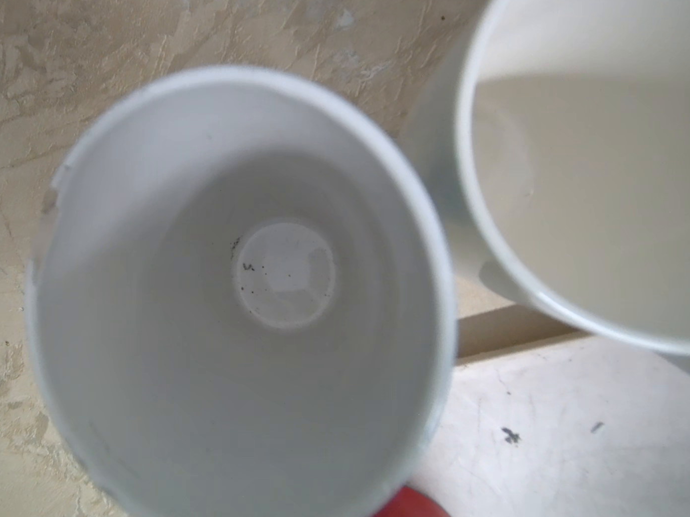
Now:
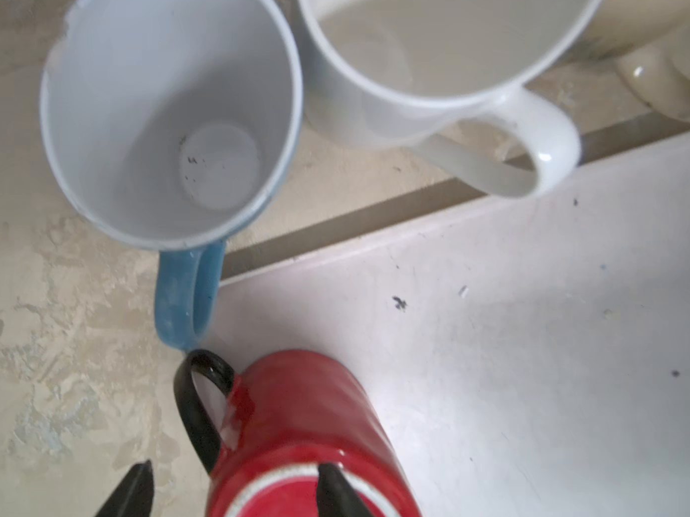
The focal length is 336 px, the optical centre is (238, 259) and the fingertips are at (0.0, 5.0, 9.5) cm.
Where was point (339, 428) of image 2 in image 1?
out of view
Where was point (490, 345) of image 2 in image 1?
[634, 497]
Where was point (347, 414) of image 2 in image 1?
out of view
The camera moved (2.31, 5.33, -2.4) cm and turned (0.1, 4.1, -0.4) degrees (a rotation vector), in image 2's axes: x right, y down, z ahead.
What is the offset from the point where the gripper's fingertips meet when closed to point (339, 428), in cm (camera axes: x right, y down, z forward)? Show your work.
Same point in image 1: out of view, so can't triangulate
Estimated depth ≈ 13.1 cm
Right of the camera ≈ 4.0 cm
Down from the camera ≈ 6.2 cm
Offset = (right, down, depth) − fingertips = (4.0, 6.2, 13.1) − (0.0, 5.0, 9.5) = (4.0, 1.2, 3.6) cm
If I closed now, would that point be between the fingertips? no
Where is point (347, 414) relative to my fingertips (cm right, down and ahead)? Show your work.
Same point in image 1: out of view, so can't triangulate
Estimated depth ≈ 14.1 cm
Right of the camera ≈ 4.6 cm
Down from the camera ≈ 6.1 cm
Offset = (right, down, depth) − fingertips = (4.6, 6.1, 14.1) − (0.0, 5.0, 9.5) = (4.6, 1.1, 4.6) cm
If I closed now, would that point be between the fingertips? no
